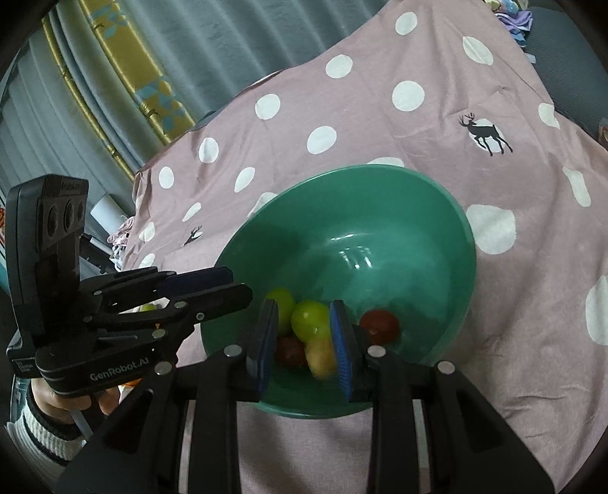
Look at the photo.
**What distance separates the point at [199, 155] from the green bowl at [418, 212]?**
Around 596 mm

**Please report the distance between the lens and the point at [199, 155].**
Around 564 mm

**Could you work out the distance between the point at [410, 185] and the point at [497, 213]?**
Around 126 mm

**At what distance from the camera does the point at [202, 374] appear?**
Around 63 mm

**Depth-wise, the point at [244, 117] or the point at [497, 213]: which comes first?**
The point at [497, 213]

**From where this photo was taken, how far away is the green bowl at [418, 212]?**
Around 174 mm

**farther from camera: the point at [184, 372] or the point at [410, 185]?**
The point at [410, 185]

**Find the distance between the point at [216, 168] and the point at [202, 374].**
Around 612 mm

